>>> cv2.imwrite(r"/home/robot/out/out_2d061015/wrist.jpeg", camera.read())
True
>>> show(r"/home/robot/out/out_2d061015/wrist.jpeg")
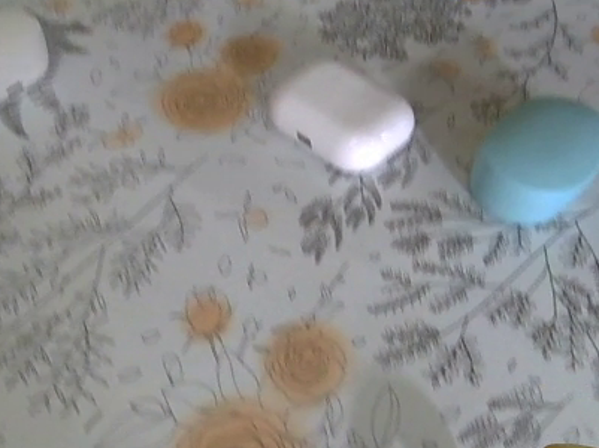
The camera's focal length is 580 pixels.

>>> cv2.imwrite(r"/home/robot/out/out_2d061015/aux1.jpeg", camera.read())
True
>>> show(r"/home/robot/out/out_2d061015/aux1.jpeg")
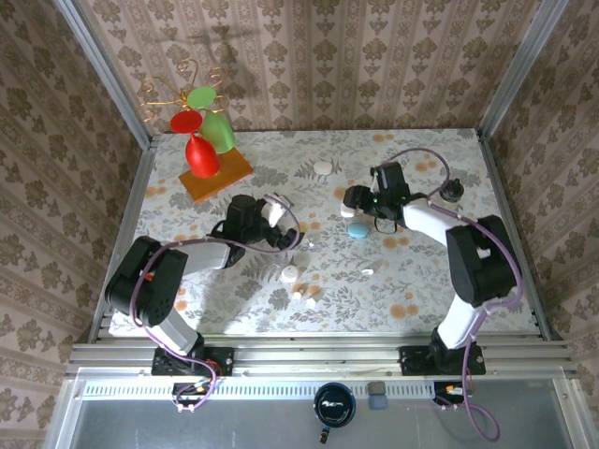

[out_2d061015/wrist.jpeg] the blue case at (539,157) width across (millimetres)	41
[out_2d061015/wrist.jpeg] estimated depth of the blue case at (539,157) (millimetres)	214
